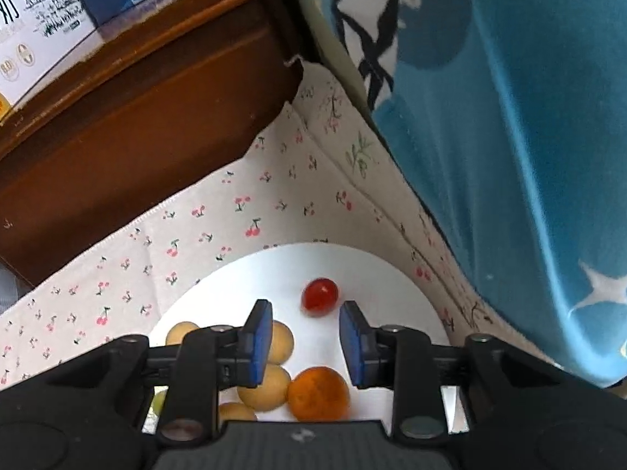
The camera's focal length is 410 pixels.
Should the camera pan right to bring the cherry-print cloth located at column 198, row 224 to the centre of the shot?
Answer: No.
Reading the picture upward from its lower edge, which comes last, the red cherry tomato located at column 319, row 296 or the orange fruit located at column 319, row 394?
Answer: The red cherry tomato.
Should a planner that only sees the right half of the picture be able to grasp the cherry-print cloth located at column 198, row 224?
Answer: No.
